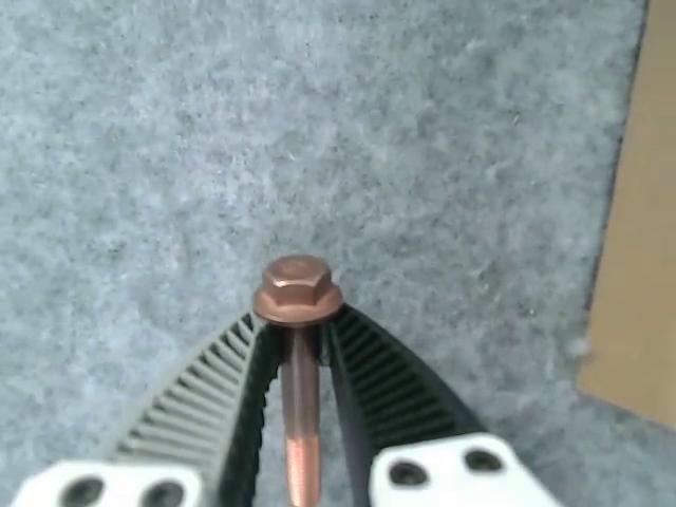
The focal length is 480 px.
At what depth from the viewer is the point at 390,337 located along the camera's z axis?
4.14 inches

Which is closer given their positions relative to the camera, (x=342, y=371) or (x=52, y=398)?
(x=342, y=371)

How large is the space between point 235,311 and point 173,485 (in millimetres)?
68

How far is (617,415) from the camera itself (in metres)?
0.14

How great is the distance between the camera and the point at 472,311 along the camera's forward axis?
138 millimetres

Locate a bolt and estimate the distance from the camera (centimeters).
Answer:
[301, 289], 10.6 centimeters

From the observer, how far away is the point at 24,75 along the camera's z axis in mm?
133

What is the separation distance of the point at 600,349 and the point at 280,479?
0.10 meters

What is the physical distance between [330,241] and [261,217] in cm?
2.1

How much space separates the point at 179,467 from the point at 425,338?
8.1cm

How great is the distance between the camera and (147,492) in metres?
0.07

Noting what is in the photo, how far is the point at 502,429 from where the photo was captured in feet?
0.46

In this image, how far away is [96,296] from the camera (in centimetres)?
13.4

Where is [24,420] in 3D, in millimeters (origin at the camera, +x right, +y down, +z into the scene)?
(-88, 46, 134)

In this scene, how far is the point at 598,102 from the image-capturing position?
0.14m

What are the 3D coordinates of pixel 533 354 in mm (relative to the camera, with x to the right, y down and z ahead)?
(57, 28, 139)

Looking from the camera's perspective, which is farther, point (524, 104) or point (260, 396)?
point (524, 104)

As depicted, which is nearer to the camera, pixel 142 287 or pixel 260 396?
pixel 260 396
